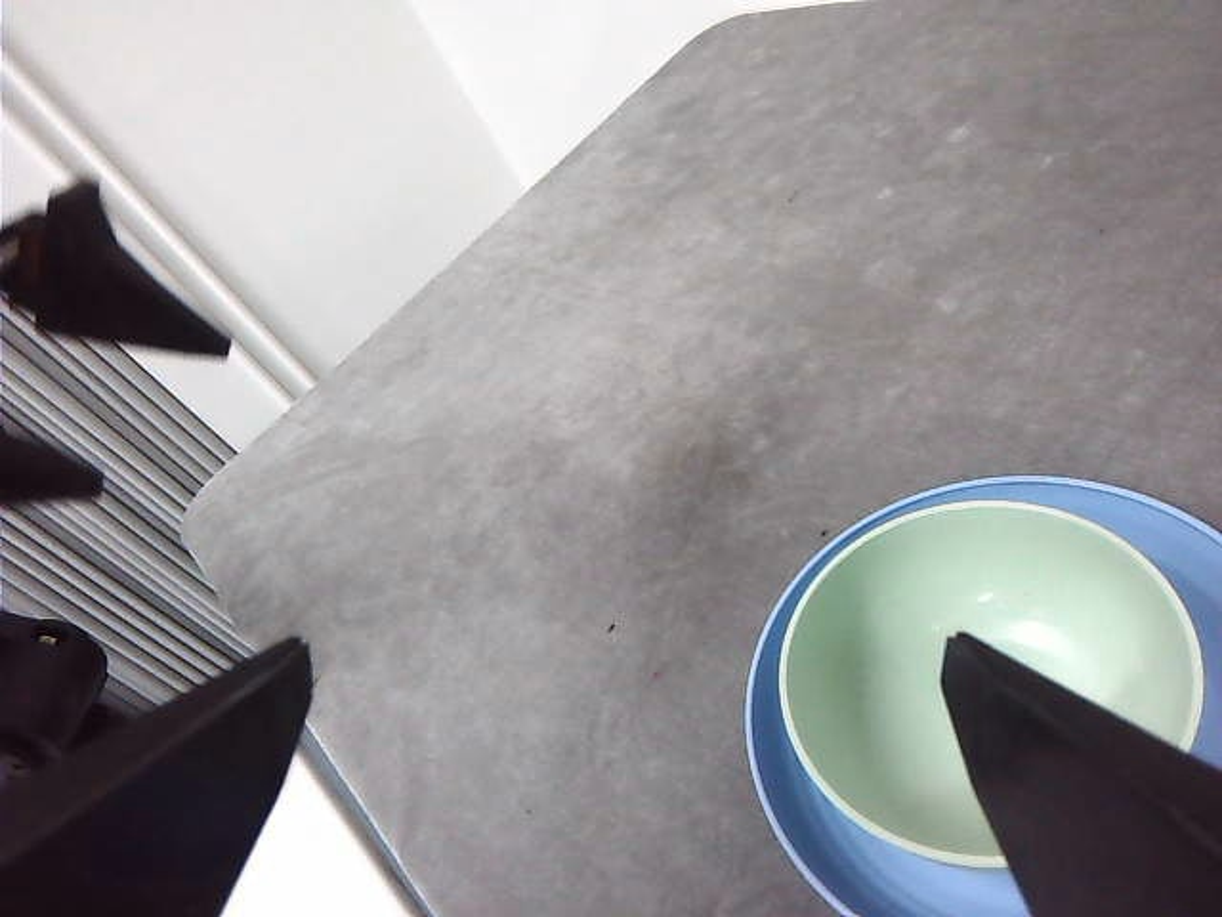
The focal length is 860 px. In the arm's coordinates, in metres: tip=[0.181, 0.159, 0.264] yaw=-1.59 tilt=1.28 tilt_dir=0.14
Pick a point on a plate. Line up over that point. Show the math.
Plate: pixel (863, 874)
Where the gripper would land: below the image
Gap right in the image ≈ -0.024 m
Gap up in the image ≈ 0.068 m
Image right, in the arm's axes = (cos(yaw), sin(yaw)) = (cos(-1.59), sin(-1.59)) = (-0.019, -1.000)
Image up, in the arm's axes = (-sin(yaw), cos(yaw)) = (1.000, -0.019)
Move = gap right * image right + gap up * image up = -0.024 * (-0.019, -1.000) + 0.068 * (1.000, -0.019) = (0.068, 0.023) m
New position = tip + move = (0.181, 0.159) + (0.068, 0.023) = (0.249, 0.182) m
Length of the move = sqrt(0.068^2 + 0.023^2) = 0.072 m
Already lined up (within 0.02 m)? 0.072 >= 0.02, so no
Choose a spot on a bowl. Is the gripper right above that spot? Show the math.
Bowl: pixel (1028, 577)
Where the gripper would land: below the image
Gap right in the image ≈ 0.068 m
Gap up in the image ≈ 0.153 m
Image right, in the arm's axes = (cos(yaw), sin(yaw)) = (cos(-1.59), sin(-1.59)) = (-0.019, -1.000)
Image up, in the arm's axes = (-sin(yaw), cos(yaw)) = (1.000, -0.019)
Move = gap right * image right + gap up * image up = 0.068 * (-0.019, -1.000) + 0.153 * (1.000, -0.019) = (0.152, -0.071) m
New position = tip + move = (0.181, 0.159) + (0.152, -0.071) = (0.333, 0.088) m
Length of the move = sqrt(0.152^2 + (-0.071)^2) = 0.168 m
Lined up (within 0.02 m)? 0.168 >= 0.02, so no
